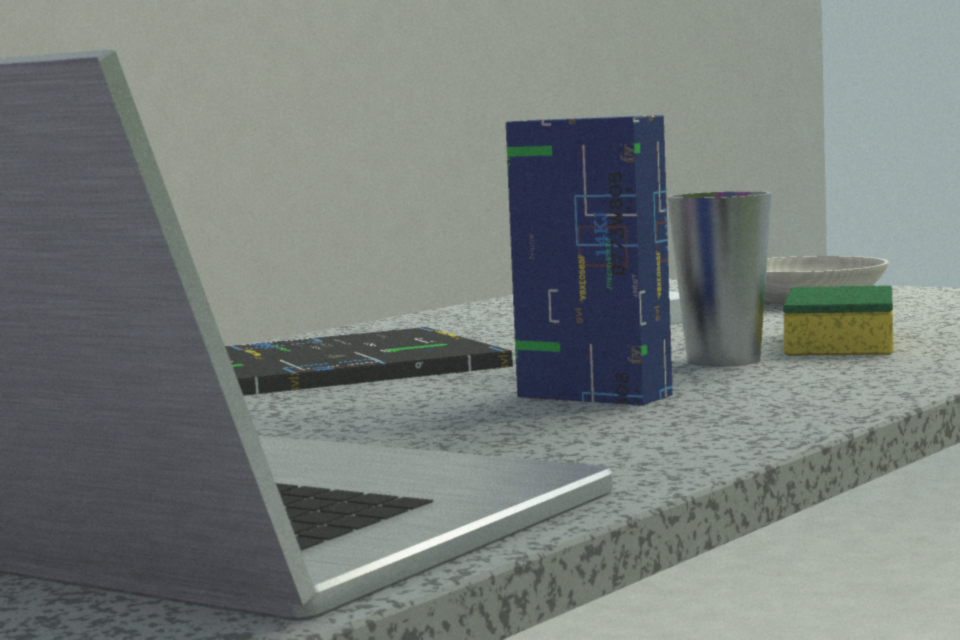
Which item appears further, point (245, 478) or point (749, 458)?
point (749, 458)

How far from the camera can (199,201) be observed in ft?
15.264

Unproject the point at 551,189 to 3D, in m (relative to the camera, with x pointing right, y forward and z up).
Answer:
(0.043, 1.060, 0.079)

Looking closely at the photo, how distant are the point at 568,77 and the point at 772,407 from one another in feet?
15.260

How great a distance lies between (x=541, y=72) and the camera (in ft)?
18.076

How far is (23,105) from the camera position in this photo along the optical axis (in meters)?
0.565

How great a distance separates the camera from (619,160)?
1031mm

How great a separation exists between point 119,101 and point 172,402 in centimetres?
11.4

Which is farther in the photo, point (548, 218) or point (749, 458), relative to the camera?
point (548, 218)

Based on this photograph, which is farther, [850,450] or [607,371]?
[607,371]

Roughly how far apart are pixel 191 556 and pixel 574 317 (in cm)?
45.6

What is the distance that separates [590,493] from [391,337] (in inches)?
21.21

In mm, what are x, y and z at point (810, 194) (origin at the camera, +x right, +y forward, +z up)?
(1230, 6522, 467)

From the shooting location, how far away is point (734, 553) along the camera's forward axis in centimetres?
349.8

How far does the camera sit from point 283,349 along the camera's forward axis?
127.8 centimetres

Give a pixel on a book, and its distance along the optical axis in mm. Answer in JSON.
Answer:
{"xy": [359, 359], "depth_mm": 1209}

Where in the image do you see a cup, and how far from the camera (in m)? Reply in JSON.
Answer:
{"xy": [721, 273], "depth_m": 1.165}

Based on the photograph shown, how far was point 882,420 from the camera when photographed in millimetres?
964

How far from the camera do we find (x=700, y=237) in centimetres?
116.4
